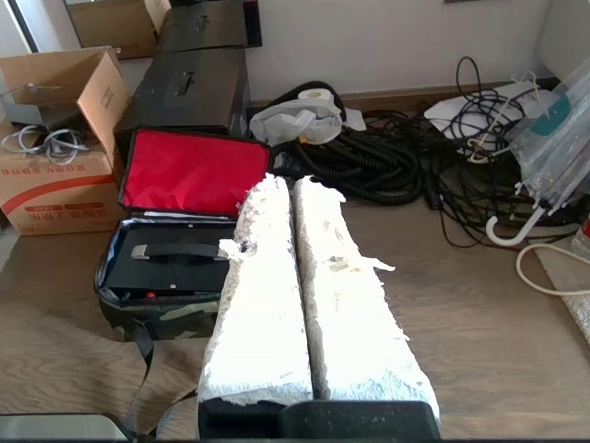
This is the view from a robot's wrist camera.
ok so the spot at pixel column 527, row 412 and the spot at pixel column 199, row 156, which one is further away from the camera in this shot spot at pixel column 199, row 156
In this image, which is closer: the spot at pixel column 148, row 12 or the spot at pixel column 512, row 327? spot at pixel column 512, row 327
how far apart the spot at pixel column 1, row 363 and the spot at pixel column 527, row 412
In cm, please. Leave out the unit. 94.6
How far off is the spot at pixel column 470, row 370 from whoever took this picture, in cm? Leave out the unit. 77.9
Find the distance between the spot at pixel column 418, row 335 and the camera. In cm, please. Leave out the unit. 82.5
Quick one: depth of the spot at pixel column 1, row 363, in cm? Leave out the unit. 79.9
